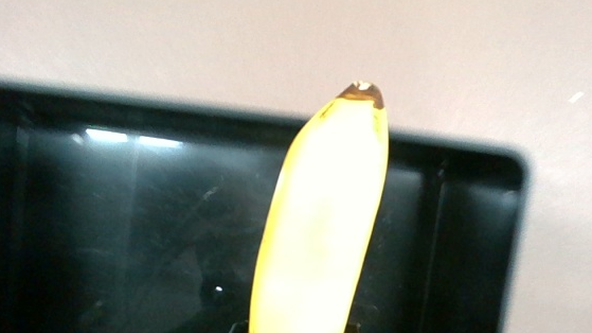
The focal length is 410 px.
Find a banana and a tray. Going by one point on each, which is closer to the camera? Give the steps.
Banana: at (318, 245), depth ≈ 12.5 cm
Tray: at (107, 224), depth ≈ 29.1 cm
Depths: 12.5 < 29.1
Closer to the camera: banana
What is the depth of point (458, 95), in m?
0.288
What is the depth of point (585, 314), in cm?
30.5
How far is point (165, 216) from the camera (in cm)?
29.1
